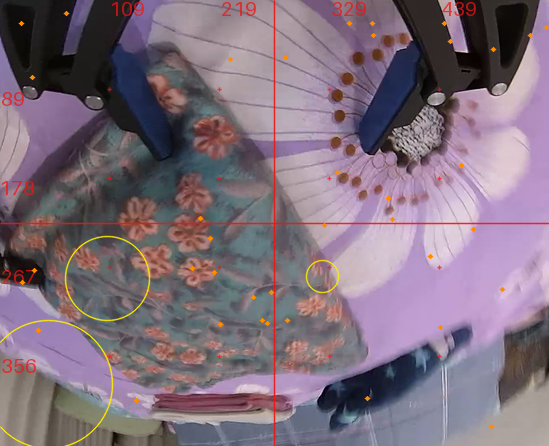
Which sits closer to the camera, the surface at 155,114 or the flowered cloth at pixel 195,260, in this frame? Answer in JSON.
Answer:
{"estimate": "surface at 155,114"}
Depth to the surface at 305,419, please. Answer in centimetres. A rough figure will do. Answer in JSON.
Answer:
{"estimate_cm": 77}
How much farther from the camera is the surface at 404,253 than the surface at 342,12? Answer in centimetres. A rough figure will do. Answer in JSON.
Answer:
{"estimate_cm": 9}
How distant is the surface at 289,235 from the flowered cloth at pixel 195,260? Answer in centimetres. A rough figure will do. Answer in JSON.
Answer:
{"estimate_cm": 4}
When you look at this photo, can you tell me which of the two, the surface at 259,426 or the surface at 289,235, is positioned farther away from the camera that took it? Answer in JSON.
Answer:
{"estimate": "surface at 259,426"}
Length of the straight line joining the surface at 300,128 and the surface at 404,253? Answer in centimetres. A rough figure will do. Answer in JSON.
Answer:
{"estimate_cm": 11}
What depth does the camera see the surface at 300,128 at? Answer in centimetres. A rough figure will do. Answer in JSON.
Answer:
{"estimate_cm": 10}
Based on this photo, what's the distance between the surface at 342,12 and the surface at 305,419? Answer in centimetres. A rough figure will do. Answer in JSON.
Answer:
{"estimate_cm": 109}
